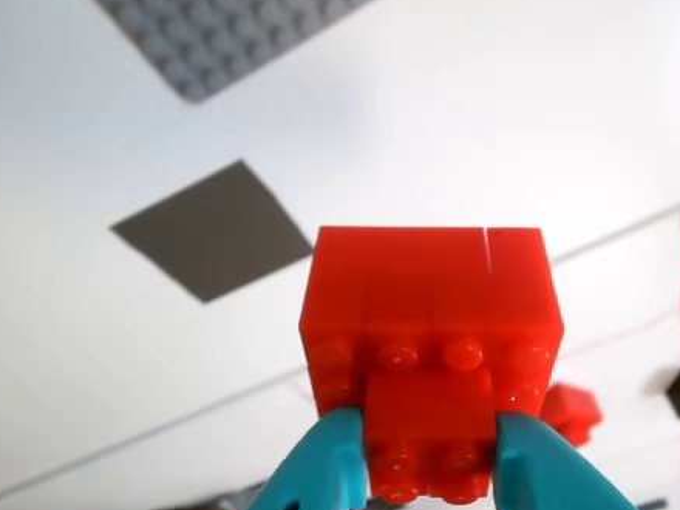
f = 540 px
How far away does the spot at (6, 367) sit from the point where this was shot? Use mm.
That's 244 millimeters.

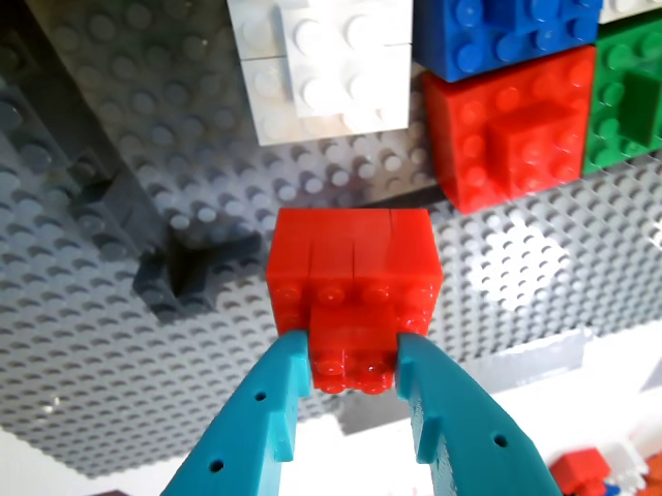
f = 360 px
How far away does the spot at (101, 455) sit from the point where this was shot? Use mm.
That's 156 millimeters.

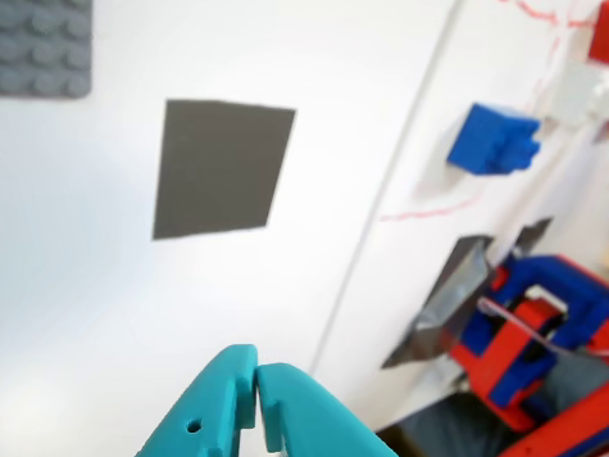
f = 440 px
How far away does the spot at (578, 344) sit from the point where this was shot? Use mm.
That's 286 millimeters.

